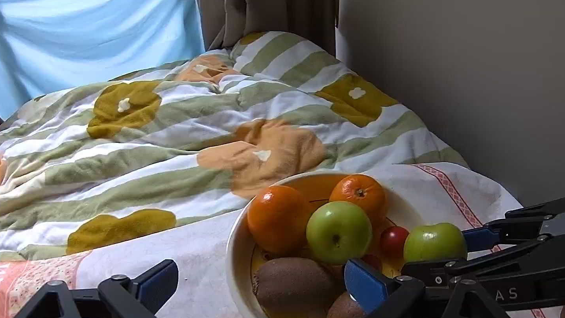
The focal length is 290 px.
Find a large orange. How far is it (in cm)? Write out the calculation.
Position in the image: (279, 213)
Edges: (271, 252), (284, 185)
Apparent span = √((284 - 271)² + (252 - 185)²) = 68 px
Real span ≈ 6.0 cm
Distance from the camera = focal length · real span / apparent span = 290 · 6.0 / 68 = 25.6 cm
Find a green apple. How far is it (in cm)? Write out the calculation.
Position in the image: (338, 231)
Edges: (308, 242), (370, 221)
Apparent span = √((370 - 308)² + (242 - 221)²) = 65 px
Real span ≈ 5.3 cm
Distance from the camera = focal length · real span / apparent span = 290 · 5.3 / 65 = 23.6 cm
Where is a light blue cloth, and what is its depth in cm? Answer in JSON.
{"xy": [115, 14], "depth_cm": 102.7}
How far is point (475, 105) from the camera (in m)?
0.682
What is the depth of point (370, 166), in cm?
60.5
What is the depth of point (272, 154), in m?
0.649
